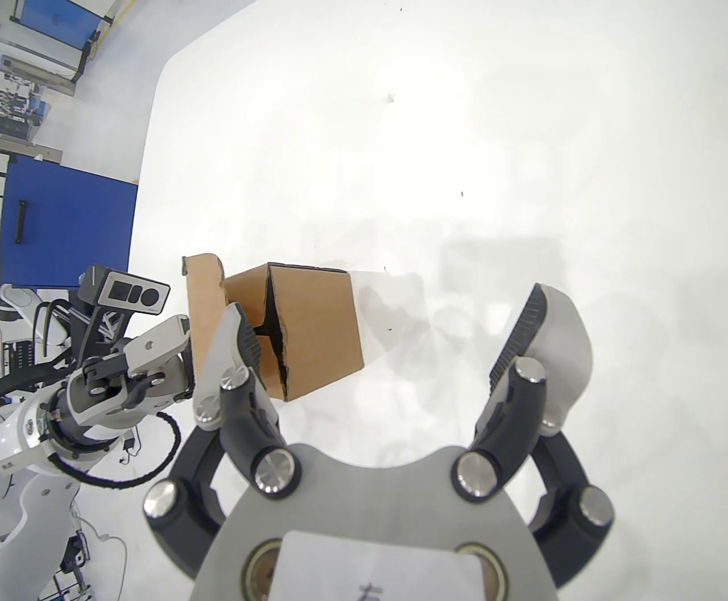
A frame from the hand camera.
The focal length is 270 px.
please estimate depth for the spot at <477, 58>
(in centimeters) 19
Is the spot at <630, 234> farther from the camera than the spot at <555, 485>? Yes.
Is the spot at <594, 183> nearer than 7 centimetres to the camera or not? No.
